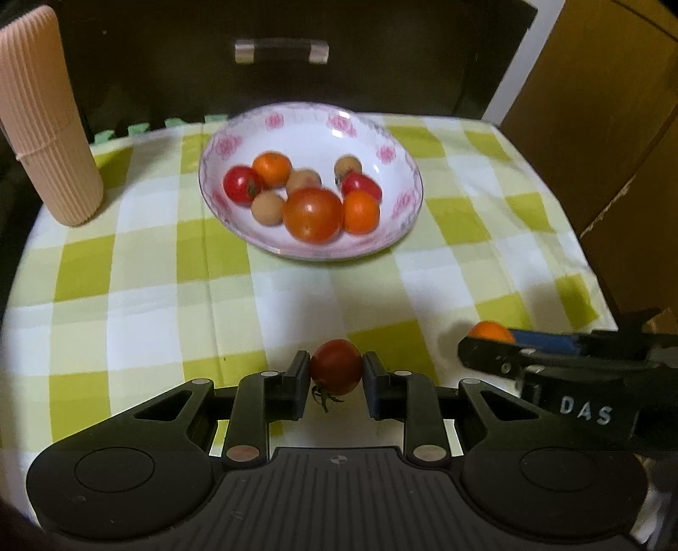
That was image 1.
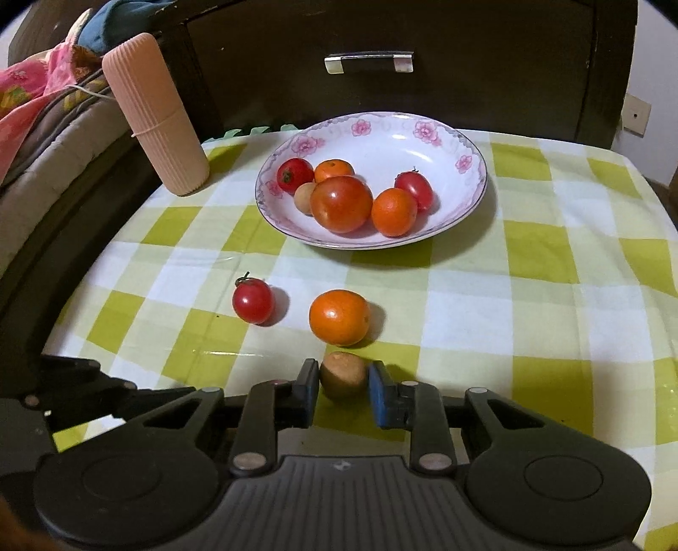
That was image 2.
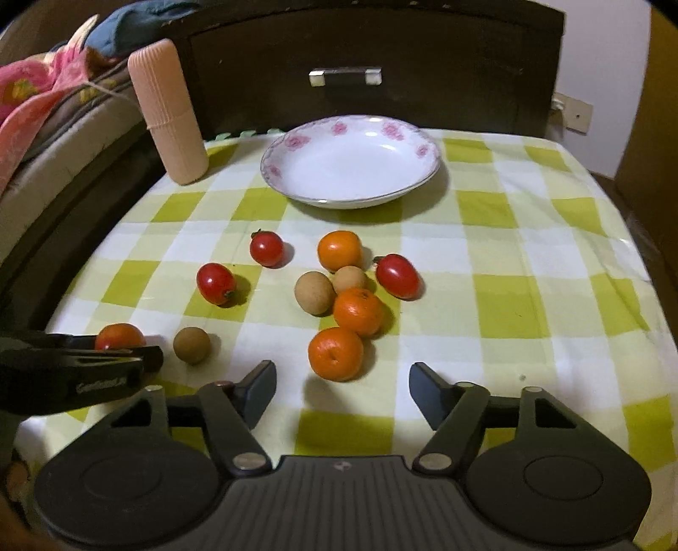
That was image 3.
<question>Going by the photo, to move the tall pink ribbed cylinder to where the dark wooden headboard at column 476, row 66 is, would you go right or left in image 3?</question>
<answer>right</answer>
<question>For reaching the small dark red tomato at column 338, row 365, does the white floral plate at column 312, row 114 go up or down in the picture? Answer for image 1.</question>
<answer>down</answer>
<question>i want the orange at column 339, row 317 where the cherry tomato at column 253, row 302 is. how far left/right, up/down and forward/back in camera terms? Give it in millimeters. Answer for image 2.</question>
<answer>left 54 millimetres, up 7 millimetres and forward 22 millimetres</answer>
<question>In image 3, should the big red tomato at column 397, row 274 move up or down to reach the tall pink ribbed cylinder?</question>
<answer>up</answer>
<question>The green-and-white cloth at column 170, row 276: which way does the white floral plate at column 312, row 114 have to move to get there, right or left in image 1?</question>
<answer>left</answer>
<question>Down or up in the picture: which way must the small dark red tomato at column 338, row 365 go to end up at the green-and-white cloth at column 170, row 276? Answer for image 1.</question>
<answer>up</answer>
